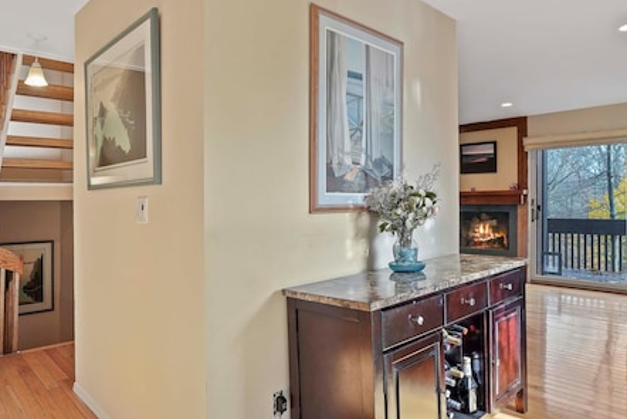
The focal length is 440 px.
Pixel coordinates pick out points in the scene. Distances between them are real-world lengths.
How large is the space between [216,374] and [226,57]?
47.2 inches

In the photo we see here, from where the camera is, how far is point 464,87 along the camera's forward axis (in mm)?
4895

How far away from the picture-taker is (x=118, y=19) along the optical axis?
7.13 feet

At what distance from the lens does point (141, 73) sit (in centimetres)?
197

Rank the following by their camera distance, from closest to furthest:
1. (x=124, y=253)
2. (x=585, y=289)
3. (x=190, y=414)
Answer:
(x=190, y=414) < (x=124, y=253) < (x=585, y=289)

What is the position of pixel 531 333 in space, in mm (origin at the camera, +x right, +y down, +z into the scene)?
(1964, 1115, 4175)

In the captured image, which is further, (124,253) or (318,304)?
(124,253)

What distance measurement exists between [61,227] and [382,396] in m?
5.20

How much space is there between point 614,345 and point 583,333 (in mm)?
354

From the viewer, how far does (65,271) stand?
5.51m

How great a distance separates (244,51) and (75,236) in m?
1.75

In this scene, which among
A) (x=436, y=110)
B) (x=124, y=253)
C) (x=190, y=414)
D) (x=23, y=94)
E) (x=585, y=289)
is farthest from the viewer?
(x=585, y=289)

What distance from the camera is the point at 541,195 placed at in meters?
6.58

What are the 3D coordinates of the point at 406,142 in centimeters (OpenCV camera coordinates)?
(52, -38, 253)

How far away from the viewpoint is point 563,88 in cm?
499

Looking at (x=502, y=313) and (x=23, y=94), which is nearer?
(x=502, y=313)

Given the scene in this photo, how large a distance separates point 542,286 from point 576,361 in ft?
10.7

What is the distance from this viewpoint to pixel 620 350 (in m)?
3.70

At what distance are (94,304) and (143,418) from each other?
76 cm

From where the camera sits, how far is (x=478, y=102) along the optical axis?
5.66m

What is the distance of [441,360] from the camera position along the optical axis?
1946mm

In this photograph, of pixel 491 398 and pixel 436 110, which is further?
pixel 436 110

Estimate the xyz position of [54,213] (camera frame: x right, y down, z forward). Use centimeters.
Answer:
(-329, 5, 545)
